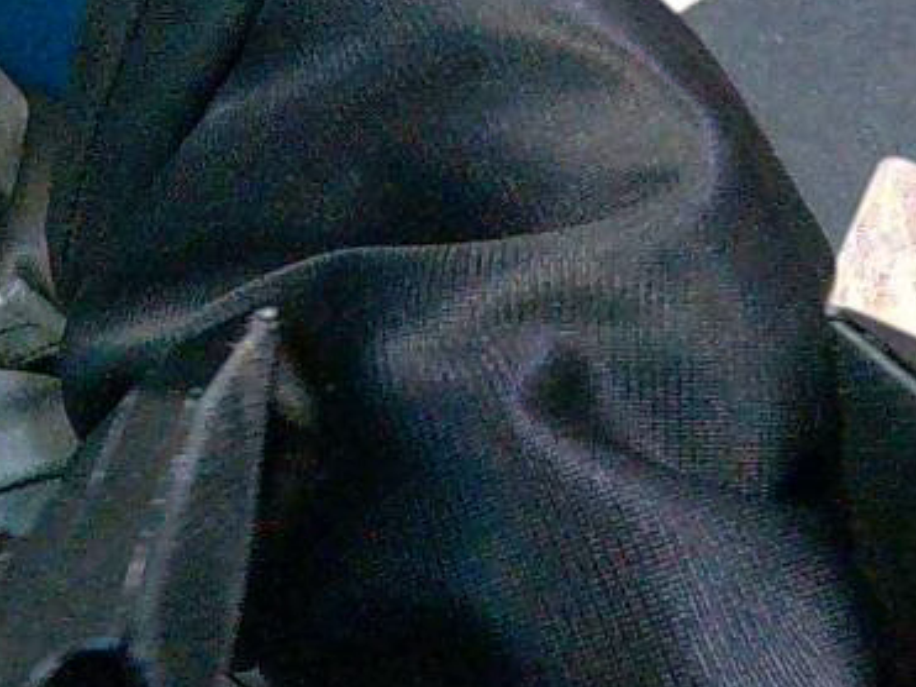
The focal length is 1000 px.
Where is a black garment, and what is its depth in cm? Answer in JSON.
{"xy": [383, 105], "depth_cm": 11.8}
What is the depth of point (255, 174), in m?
0.127
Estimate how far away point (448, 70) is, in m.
0.116
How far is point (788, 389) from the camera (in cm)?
10.2
